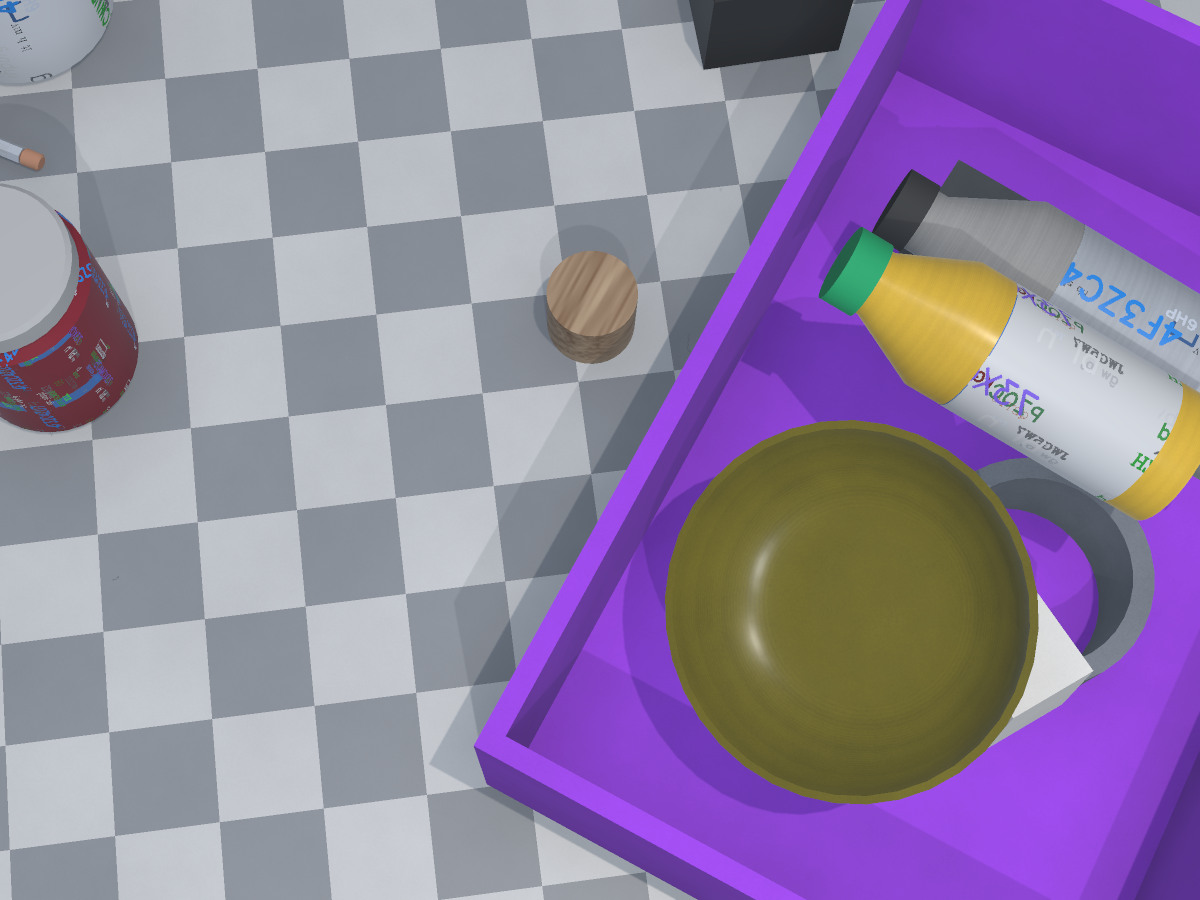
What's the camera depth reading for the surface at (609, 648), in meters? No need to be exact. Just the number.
0.76
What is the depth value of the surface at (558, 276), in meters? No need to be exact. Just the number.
0.77
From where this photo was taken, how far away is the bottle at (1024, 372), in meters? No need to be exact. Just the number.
0.65
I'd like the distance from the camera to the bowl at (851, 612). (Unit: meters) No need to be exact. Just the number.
0.68
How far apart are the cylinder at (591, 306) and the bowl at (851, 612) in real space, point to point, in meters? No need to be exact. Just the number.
0.18
